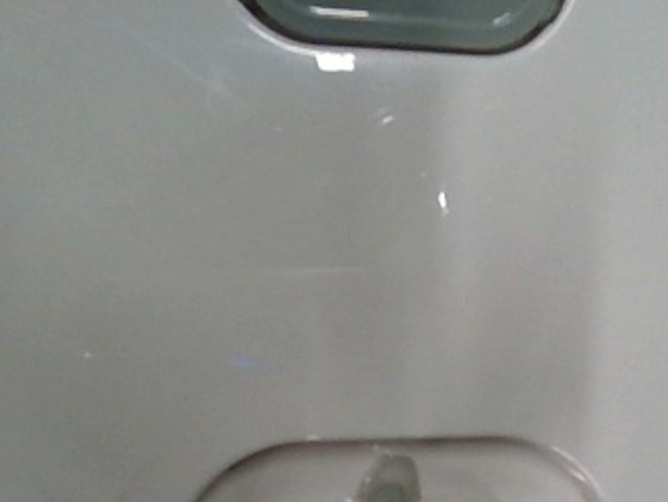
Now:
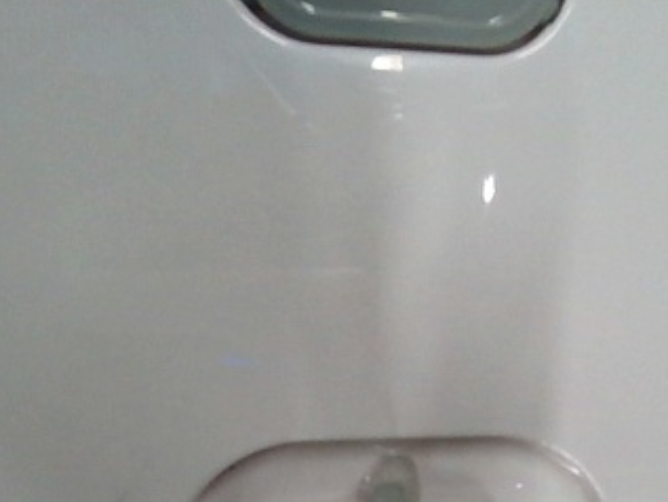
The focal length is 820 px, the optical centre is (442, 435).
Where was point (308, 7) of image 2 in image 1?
moved
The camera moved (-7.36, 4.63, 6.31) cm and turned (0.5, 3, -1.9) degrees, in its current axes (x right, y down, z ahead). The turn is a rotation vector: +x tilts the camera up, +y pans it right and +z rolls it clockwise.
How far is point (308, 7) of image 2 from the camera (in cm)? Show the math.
Match in image 1: it moved, so can't triangulate
Estimated depth ≈ 14.9 cm
